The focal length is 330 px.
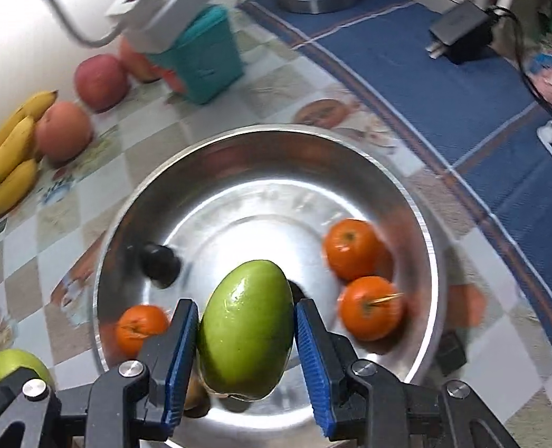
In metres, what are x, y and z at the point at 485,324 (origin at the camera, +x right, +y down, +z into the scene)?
(0.135, 0.063, 0.168)

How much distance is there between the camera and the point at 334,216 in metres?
0.225

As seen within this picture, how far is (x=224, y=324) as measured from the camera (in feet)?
0.343

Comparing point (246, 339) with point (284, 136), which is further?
point (284, 136)

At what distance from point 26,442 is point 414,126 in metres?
0.297

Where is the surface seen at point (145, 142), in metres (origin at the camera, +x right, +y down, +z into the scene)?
(-0.132, -0.084, 0.305)

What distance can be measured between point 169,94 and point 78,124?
11.2cm

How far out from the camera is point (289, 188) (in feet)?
0.794

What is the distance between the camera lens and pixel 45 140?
0.959 ft

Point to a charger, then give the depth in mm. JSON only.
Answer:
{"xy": [461, 32], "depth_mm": 243}

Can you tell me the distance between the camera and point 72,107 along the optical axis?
0.301 meters

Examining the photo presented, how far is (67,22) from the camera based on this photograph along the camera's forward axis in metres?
0.158

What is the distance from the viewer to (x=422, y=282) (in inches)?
6.70

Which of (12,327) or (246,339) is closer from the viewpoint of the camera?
(246,339)

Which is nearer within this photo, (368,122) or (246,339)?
(246,339)

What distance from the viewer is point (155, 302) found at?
0.224 m

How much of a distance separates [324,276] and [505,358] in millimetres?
138

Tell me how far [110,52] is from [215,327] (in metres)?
0.435
